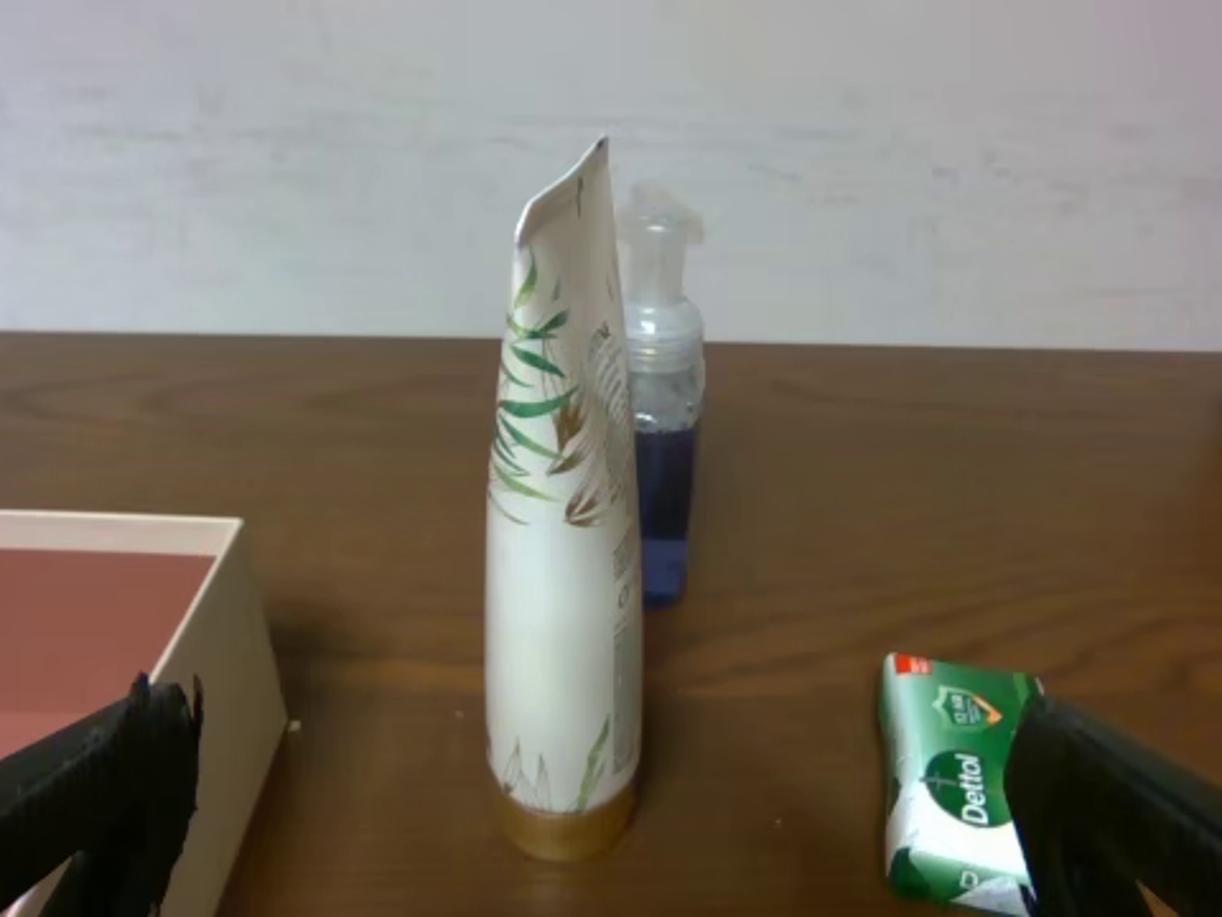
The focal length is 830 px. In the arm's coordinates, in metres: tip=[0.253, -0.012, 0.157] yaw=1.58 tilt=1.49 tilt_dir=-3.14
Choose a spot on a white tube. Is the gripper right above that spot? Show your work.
White tube: at (563, 510)
Where the gripper would land: below the image
Gap right in the image ≈ -0.009 m
Gap up in the image ≈ 0.102 m
Image right, in the arm's axes = (cos(yaw), sin(yaw)) = (cos(1.58), sin(1.58)) = (-0.009, 1.000)
Image up, in the arm's axes = (-sin(yaw), cos(yaw)) = (-1.000, -0.009)
Move = gap right × image right + gap up × image up = -0.009 × (-0.009, 1.000) + 0.102 × (-1.000, -0.009) = (-0.102, -0.010) m
Target = tip + move = (0.253, -0.012) + (-0.102, -0.010) = (0.151, -0.022) m
Length of the move = √((-0.102)² + (-0.010)²) = 0.102 m
Lined up (within 0.02 m)? 0.102 ≥ 0.02, so no
